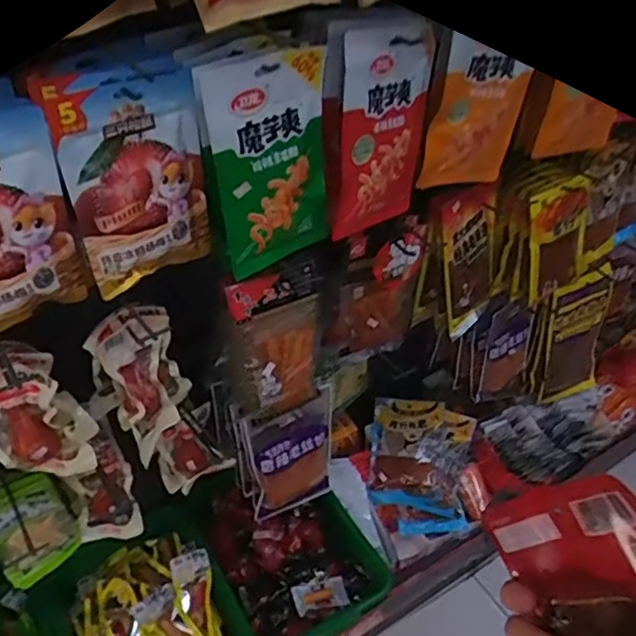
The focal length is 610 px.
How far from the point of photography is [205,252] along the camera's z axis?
724 mm

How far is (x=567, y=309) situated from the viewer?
1114mm

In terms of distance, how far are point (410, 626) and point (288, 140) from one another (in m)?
0.986

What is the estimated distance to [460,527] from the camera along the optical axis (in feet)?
4.069

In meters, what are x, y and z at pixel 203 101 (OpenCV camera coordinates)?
(-0.114, -0.215, 0.602)

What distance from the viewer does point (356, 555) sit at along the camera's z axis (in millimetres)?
1211

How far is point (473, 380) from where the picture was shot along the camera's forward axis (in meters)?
1.198

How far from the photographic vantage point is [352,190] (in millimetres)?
761

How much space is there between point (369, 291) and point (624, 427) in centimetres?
74.2

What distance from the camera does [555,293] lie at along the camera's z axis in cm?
108.1

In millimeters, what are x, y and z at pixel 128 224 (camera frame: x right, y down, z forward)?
(-200, -99, 640)

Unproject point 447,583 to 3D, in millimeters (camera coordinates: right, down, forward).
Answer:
(254, 519, 1185)

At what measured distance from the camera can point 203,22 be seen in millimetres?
563

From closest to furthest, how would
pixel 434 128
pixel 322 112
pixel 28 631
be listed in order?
pixel 322 112 < pixel 434 128 < pixel 28 631

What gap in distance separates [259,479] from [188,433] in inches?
6.16

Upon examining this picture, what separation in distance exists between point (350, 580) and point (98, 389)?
68.9 cm

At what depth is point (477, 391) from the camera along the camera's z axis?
1.207m

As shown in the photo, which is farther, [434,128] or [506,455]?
[506,455]

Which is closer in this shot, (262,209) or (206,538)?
(262,209)

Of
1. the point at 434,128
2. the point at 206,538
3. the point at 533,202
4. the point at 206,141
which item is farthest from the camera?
the point at 206,538

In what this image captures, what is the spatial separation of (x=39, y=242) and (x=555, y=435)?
1.092m

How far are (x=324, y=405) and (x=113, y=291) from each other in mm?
449

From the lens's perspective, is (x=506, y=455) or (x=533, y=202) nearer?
(x=533, y=202)
